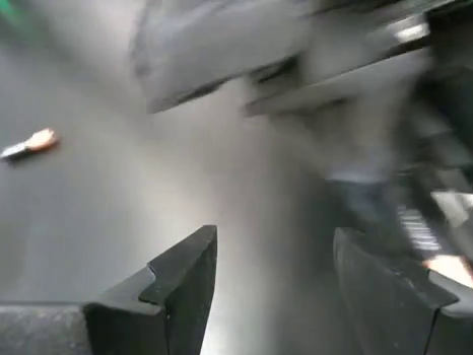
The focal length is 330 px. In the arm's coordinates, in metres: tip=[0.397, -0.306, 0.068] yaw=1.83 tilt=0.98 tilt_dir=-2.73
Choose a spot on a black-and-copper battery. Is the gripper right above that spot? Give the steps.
Black-and-copper battery: at (44, 138)
Spot straight below the gripper: (300, 307)
Offset right in the picture ≈ -0.180 m
Offset up in the picture ≈ 0.126 m
Picture right, in the arm's axes = (cos(yaw), sin(yaw)) = (cos(1.83), sin(1.83)) = (-0.256, 0.967)
Picture up, in the arm's axes = (-sin(yaw), cos(yaw)) = (-0.967, -0.256)
Move = offset right · picture right + offset up · picture up = -0.180 · (-0.256, 0.967) + 0.126 · (-0.967, -0.256) = (-0.076, -0.206) m
Goal = tip + move = (0.397, -0.306) + (-0.076, -0.206) = (0.321, -0.512) m
Distance to move = √((-0.076)² + (-0.206)²) = 0.220 m
Lined up (within 0.02 m)? 0.220 ≥ 0.02, so no
